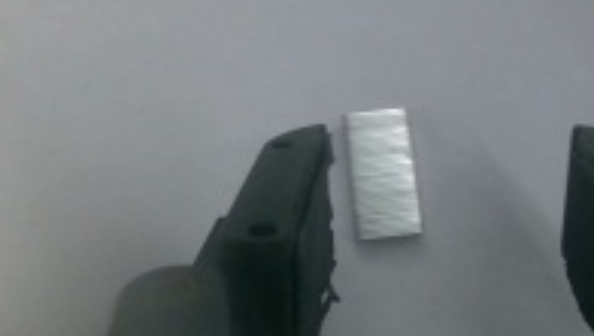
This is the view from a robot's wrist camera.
What is the depth value of the point at (225,243)?
Answer: In camera coordinates, the point at (225,243) has a depth of 7.2 centimeters.
Along the viewing direction, how far away is the point at (237,10)?
Answer: The distance from the camera to the point at (237,10) is 13.9 centimeters.
Give me the depth of the point at (419,331).
Answer: Looking through the camera, the point at (419,331) is about 12.5 centimeters away.
What's the camera's distance to the point at (562,110)?
Answer: Looking through the camera, the point at (562,110) is about 12.8 centimeters away.
Find the distance between the point at (180,71) and the camera.
Answer: The point at (180,71) sits 13.8 centimeters from the camera.
The point at (419,331) from the point at (562,110), distance?
Answer: The distance separating the point at (419,331) and the point at (562,110) is roughly 5.3 centimeters.
